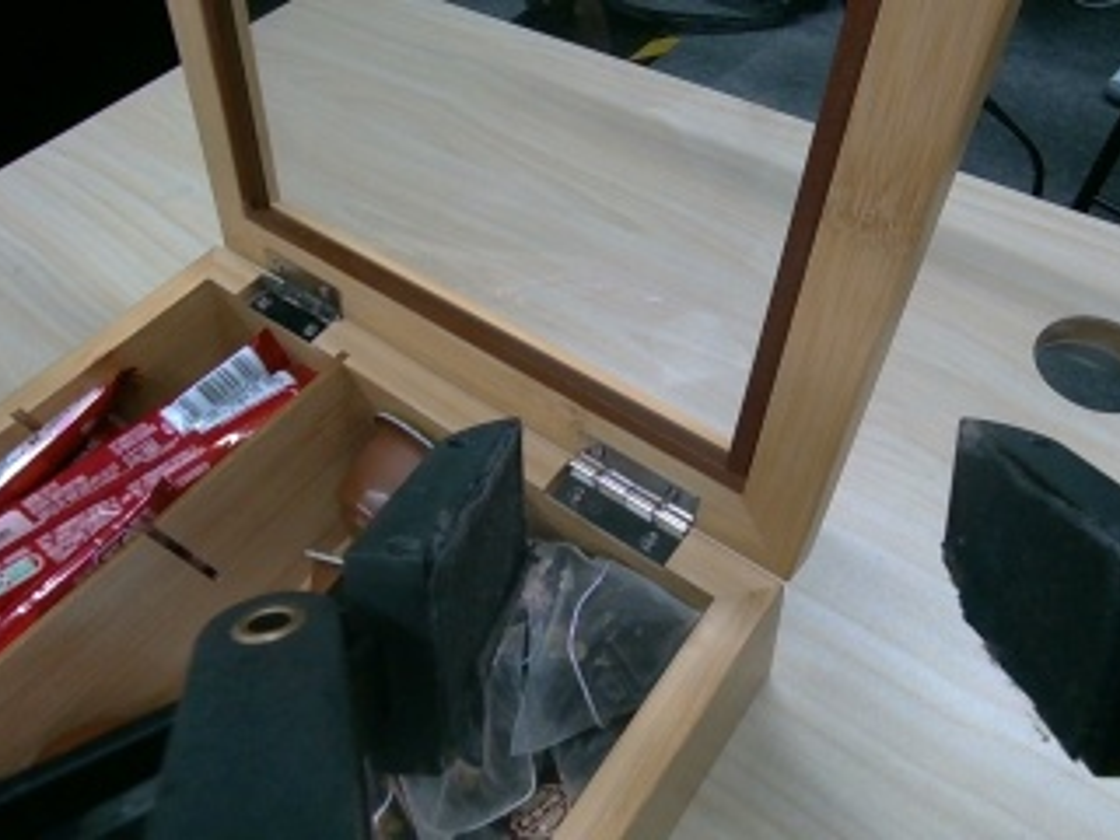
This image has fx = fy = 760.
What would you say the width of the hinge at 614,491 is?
Roughly 18 millimeters.

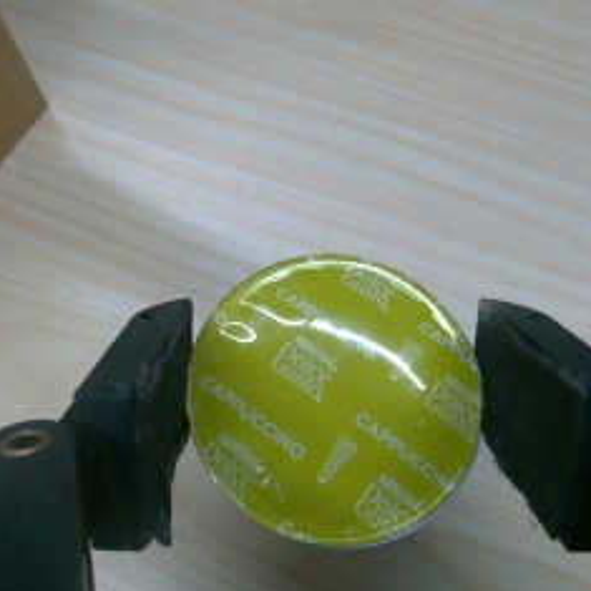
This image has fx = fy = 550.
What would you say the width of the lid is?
Roughly 45 millimeters.

